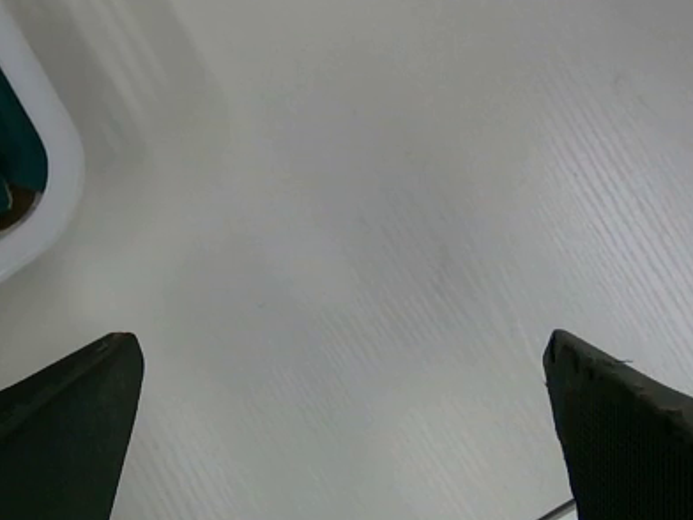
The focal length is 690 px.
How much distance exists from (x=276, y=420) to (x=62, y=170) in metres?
0.167

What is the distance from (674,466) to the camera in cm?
9.0

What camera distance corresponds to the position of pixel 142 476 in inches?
14.04

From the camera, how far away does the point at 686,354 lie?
1.148 feet

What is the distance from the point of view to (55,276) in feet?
1.186

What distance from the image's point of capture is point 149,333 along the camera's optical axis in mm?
359

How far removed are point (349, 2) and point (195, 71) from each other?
3.48 inches

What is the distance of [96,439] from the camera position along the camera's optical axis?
123mm

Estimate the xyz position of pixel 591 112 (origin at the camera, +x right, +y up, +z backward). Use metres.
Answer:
(0.125, 0.076, -0.355)

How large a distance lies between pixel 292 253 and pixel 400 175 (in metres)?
0.069

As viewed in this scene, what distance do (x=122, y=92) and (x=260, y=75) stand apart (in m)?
0.074

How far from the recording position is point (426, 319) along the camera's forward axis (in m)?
0.355

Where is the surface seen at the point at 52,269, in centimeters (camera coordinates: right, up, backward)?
(-15.6, -0.5, -36.2)

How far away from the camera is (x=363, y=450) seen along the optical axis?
0.354 metres

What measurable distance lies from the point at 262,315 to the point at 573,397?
24.3 cm

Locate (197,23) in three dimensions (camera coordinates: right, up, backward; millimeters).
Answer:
(-79, 125, -363)

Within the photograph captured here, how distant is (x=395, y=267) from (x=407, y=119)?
0.077 meters

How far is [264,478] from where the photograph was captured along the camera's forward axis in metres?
0.355
